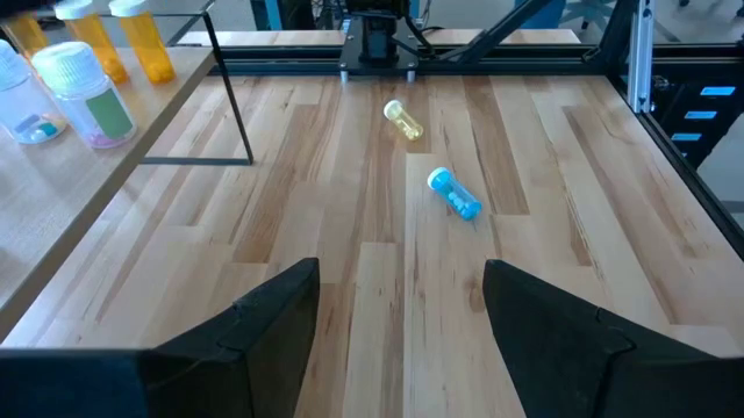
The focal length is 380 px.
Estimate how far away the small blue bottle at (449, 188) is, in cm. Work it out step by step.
Physical span ~ 6.8 cm
Edges: (432, 171), (476, 215)
Span in the image = sqrt((476 - 432)**2 + (215 - 171)**2) = 62 px
Depth = focal length * physical span / span in the image = 380 * 6.8 / 62 = 41.7 cm
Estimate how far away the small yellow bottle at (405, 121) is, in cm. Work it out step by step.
Physical span ~ 6.5 cm
Edges: (387, 103), (420, 136)
Span in the image = sqrt((420 - 387)**2 + (136 - 103)**2) = 47 px
Depth = focal length * physical span / span in the image = 380 * 6.5 / 47 = 52.6 cm
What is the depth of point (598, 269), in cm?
35.1
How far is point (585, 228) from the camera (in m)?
0.387
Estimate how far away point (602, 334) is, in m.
0.064
